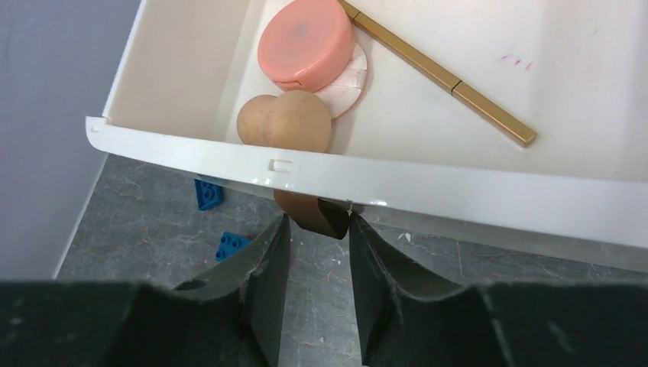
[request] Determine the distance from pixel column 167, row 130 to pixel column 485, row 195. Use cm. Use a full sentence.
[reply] The vector from pixel column 167, row 130 to pixel column 485, row 195 has a length of 17.5 centimetres.
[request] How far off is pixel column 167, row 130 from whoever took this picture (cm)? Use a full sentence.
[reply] The distance between the camera and pixel column 167, row 130 comes out to 19.3 centimetres.
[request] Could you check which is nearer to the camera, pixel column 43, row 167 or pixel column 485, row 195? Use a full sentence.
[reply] Of pixel column 485, row 195 and pixel column 43, row 167, the one nearer the lens is pixel column 485, row 195.
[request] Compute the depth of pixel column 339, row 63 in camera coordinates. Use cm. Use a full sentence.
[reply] Measured from the camera, pixel column 339, row 63 is 17.1 centimetres away.
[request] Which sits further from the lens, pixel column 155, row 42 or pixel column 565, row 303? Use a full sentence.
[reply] In this photo, of pixel column 565, row 303 and pixel column 155, row 42, the more distant one is pixel column 155, row 42.
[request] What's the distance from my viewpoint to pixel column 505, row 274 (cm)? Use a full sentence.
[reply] From where the picture was taken, pixel column 505, row 274 is about 26.5 centimetres away.
